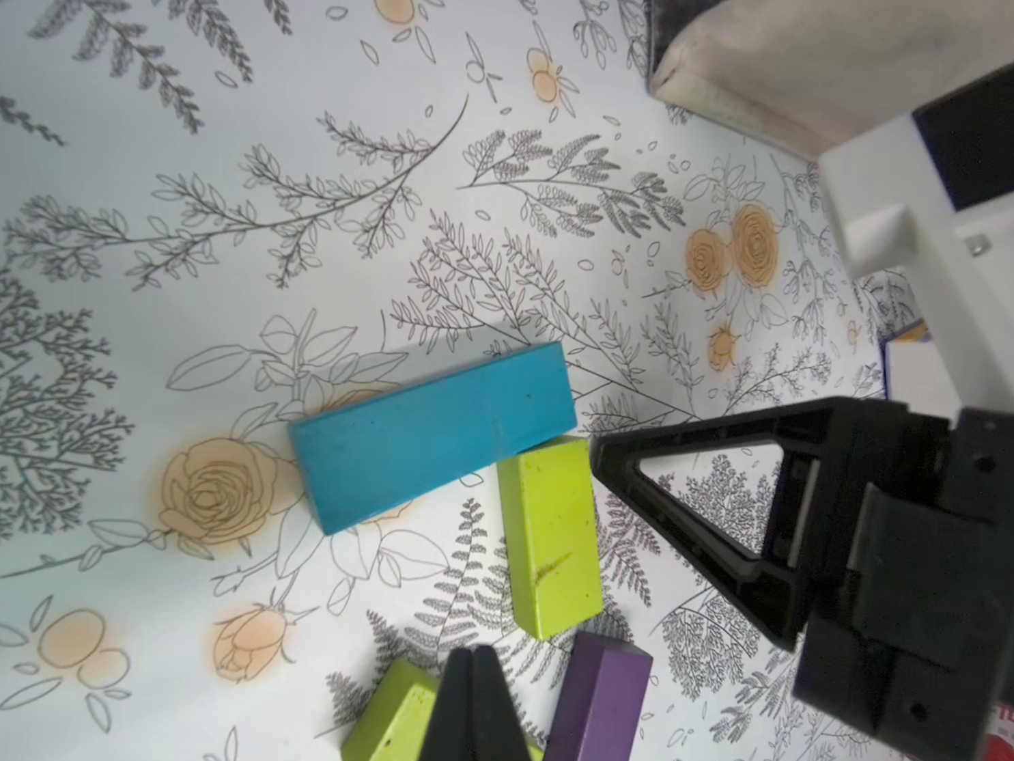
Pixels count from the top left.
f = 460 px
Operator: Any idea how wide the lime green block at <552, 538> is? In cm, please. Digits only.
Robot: 3.3
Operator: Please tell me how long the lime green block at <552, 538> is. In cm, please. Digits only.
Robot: 6.1
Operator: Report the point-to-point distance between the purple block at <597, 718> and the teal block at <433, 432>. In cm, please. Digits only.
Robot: 11.8
